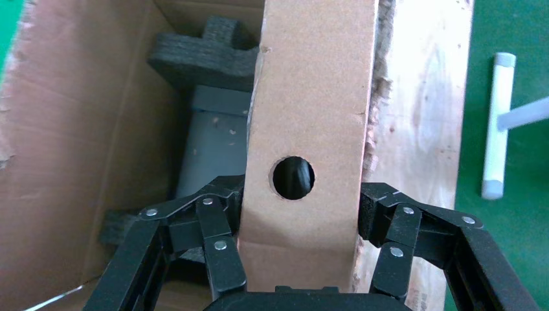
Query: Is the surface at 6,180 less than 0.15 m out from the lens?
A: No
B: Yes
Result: A
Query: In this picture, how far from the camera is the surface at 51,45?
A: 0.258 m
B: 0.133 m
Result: A
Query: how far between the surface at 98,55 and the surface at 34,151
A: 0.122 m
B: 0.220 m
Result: A
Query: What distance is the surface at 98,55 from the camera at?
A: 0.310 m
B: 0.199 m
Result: A
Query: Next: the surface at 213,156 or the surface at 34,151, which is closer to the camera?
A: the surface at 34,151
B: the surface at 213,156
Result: A
